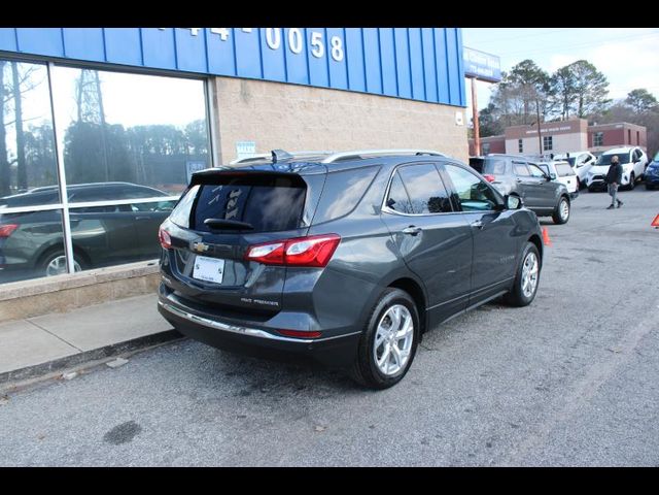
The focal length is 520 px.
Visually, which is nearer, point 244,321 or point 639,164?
point 244,321

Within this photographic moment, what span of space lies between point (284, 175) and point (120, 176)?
13.9 ft

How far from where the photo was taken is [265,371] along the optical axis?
4340 mm

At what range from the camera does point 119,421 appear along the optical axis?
362cm

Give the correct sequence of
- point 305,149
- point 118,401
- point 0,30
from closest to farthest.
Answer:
1. point 118,401
2. point 0,30
3. point 305,149

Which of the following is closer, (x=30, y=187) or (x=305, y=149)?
(x=30, y=187)

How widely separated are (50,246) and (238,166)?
366cm

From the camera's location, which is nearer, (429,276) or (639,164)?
(429,276)

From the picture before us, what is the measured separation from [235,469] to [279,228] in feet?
4.81

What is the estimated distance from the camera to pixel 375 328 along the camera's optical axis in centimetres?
368

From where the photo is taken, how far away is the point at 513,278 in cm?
564

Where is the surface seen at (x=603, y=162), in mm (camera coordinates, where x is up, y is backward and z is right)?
(4127, -25484, 13331)

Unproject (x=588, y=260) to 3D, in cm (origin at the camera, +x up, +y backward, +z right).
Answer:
(-21, -870, 430)

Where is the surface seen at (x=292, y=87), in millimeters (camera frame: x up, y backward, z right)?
(2702, -8852, -617)

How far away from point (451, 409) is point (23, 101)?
19.0 ft

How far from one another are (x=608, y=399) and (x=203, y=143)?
6.35 meters

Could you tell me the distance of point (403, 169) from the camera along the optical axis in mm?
4277

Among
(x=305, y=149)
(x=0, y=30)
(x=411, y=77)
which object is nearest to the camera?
(x=0, y=30)

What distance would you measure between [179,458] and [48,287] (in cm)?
376

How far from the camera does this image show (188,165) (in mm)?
7773

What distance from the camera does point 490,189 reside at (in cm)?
541

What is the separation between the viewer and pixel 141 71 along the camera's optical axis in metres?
7.09

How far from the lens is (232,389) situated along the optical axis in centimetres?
404
